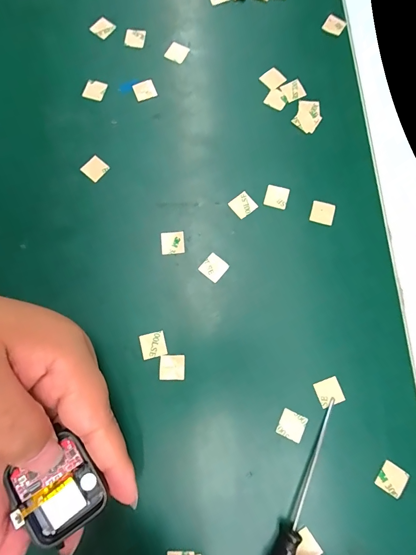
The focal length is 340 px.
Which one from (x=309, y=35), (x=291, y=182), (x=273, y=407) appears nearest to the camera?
(x=273, y=407)

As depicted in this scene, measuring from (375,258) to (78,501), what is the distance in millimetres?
220

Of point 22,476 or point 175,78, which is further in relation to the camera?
point 175,78

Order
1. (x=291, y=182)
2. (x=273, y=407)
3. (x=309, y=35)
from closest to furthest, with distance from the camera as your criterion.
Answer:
1. (x=273, y=407)
2. (x=291, y=182)
3. (x=309, y=35)

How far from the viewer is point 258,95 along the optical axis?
0.26 meters

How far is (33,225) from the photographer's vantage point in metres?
0.23

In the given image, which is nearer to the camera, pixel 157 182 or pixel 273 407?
pixel 273 407

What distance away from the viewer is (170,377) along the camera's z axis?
0.21 m

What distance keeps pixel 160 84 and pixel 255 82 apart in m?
0.07

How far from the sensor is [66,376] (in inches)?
6.14

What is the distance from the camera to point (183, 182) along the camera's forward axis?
0.24 m

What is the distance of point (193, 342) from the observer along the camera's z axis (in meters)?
0.21

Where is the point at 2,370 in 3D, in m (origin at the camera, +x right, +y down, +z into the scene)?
(-0.087, 0.039, 0.143)

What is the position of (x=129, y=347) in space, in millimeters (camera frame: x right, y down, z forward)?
(-50, 44, 215)

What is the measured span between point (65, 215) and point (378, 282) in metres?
0.22

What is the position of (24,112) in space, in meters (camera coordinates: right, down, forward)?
(-0.138, -0.124, 0.253)

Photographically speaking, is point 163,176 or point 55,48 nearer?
point 163,176

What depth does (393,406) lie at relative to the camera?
0.674 feet

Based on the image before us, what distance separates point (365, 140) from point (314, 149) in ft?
0.13

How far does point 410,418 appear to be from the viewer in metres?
0.20

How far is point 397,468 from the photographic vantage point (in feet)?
0.65

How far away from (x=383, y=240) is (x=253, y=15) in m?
0.21
